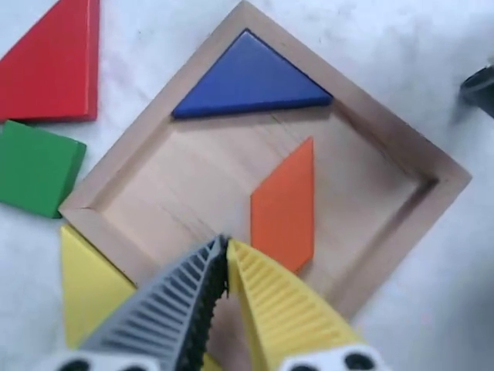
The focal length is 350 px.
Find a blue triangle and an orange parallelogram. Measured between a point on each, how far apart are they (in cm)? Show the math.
Blue triangle: pixel (251, 77), depth ~ 14.9 cm
Orange parallelogram: pixel (283, 204), depth ~ 14.9 cm
Difference across the image ~ 5.6 cm
Depth difference = 14.9 - 14.9 = 0.0 cm
Distance = sqrt(difference across the image**2 + depth difference**2) = sqrt(5.6**2 + 0.0**2) = 5.6 cm
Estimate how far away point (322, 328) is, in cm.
8.5
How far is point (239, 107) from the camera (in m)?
0.150
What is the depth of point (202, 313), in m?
0.095
